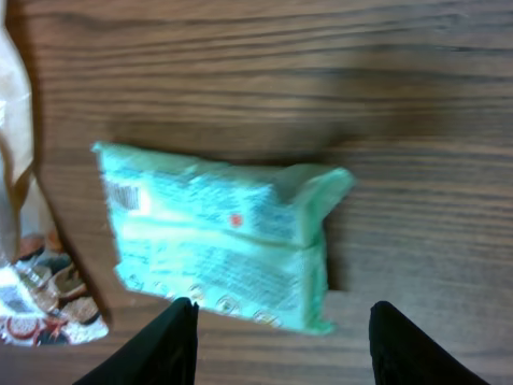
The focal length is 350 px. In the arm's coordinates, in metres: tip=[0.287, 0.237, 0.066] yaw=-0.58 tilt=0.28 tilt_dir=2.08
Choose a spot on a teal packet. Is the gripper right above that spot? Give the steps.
Teal packet: at (215, 222)
Going straight down, the gripper lands at: (319, 250)
Offset right in the image ≈ -0.046 m
Offset up in the image ≈ 0.003 m
Image right, in the arm's axes = (cos(yaw), sin(yaw)) = (cos(-0.58), sin(-0.58)) = (0.836, -0.548)
Image up, in the arm's axes = (-sin(yaw), cos(yaw)) = (0.548, 0.836)
Move = offset right × image right + offset up × image up = -0.046 × (0.836, -0.548) + 0.003 × (0.548, 0.836) = (-0.037, 0.028) m
Goal = tip + move = (0.287, 0.237) + (-0.037, 0.028) = (0.250, 0.265) m
Length of the move = √((-0.037)² + 0.028²) = 0.046 m
Lined up (within 0.02 m)? 0.046 ≥ 0.02, so no
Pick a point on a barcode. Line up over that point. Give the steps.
Barcode: at (8, 294)
Going straight down, the gripper lands at: (319, 250)
Offset right in the image ≈ -0.174 m
Offset up in the image ≈ -0.053 m
Image right, in the arm's axes = (cos(yaw), sin(yaw)) = (cos(-0.58), sin(-0.58)) = (0.836, -0.548)
Image up, in the arm's axes = (-sin(yaw), cos(yaw)) = (0.548, 0.836)
Move = offset right × image right + offset up × image up = -0.174 × (0.836, -0.548) + (-0.053) × (0.548, 0.836) = (-0.175, 0.051) m
Goal = tip + move = (0.287, 0.237) + (-0.175, 0.051) = (0.112, 0.288) m
Length of the move = √((-0.175)² + 0.051²) = 0.182 m
Lined up to begin with (within 0.02 m)? 0.182 ≥ 0.02, so no
